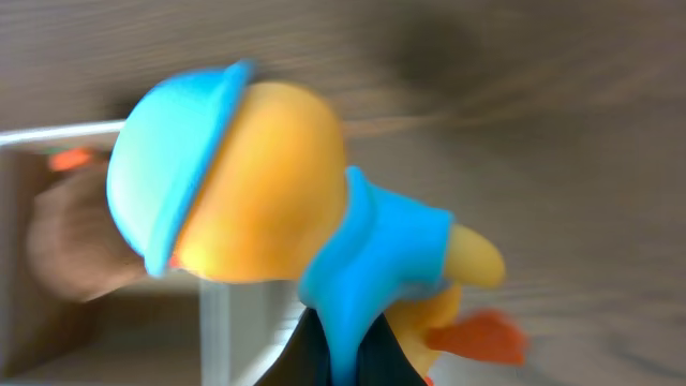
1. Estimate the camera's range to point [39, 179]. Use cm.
It's about 28.9 centimetres away.
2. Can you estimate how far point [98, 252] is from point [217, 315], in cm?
Somewhere around 10.4 centimetres.
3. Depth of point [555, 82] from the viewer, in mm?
Approximately 285 millimetres.
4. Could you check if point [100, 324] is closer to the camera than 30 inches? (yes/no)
yes
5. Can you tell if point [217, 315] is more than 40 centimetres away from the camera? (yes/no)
no
